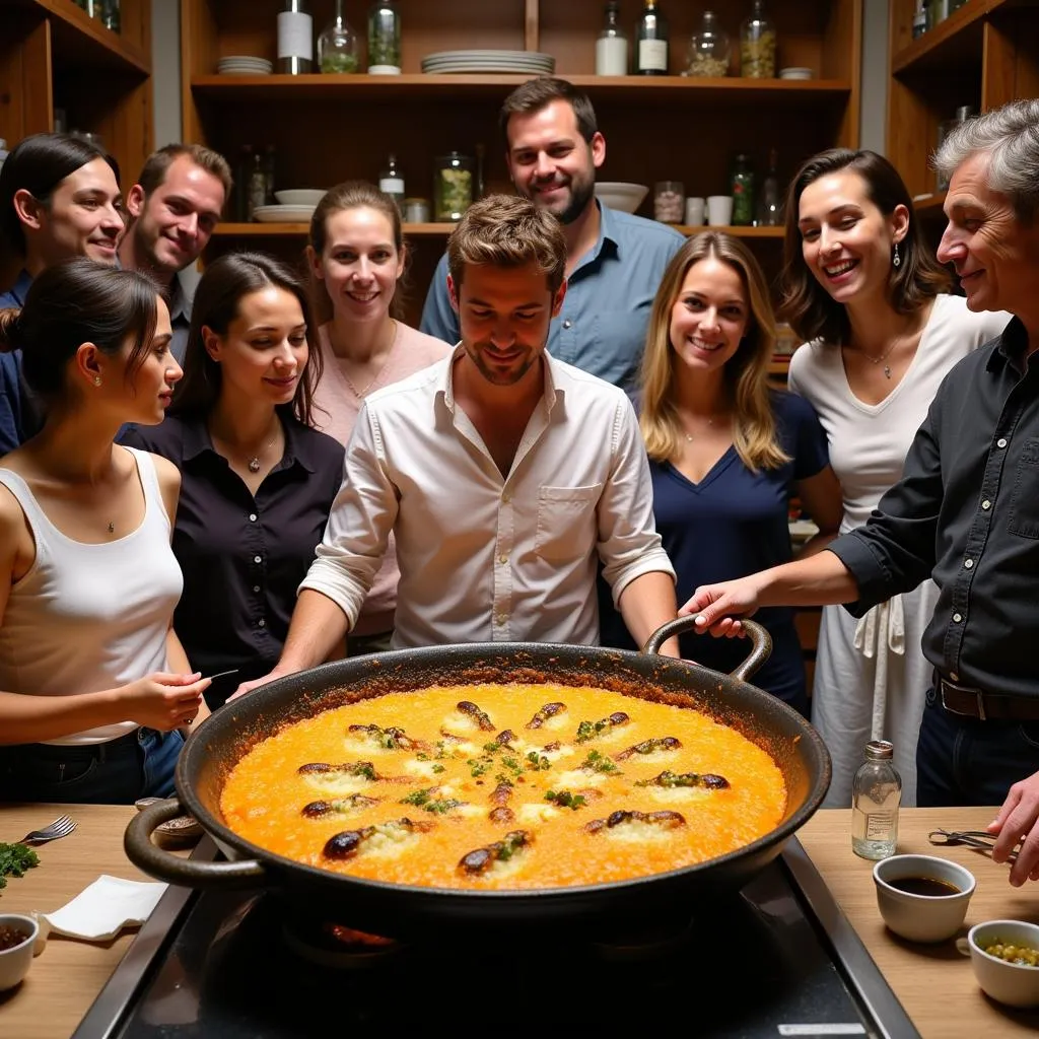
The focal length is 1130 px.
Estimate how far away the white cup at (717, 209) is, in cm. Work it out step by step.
Opposite edges: (719, 195), (719, 227)
True span ≈ 12.3 cm
Span in pixels = 227 - 195 = 32 px
Distance from the camera = focal length · true span / span in pixels = 1130 · 12.3 / 32 = 434.3 cm
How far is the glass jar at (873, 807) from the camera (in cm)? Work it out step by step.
Opposite edges: (881, 740), (871, 860)
True span ≈ 16.6 cm
Span in pixels = √((881 - 871)² + (860 - 740)²) = 120 px
Distance from the camera = focal length · true span / span in pixels = 1130 · 16.6 / 120 = 156.3 cm
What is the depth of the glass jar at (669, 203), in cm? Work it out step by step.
Opposite edges: (669, 181), (669, 224)
True span ≈ 16.9 cm
Span in pixels = 224 - 181 = 43 px
Distance from the camera = focal length · true span / span in pixels = 1130 · 16.9 / 43 = 444.1 cm
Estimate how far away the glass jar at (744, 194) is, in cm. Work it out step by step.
Opposite edges: (742, 154), (742, 225)
True span ≈ 27.8 cm
Span in pixels = 225 - 154 = 71 px
Distance from the camera = focal length · true span / span in pixels = 1130 · 27.8 / 71 = 442.5 cm
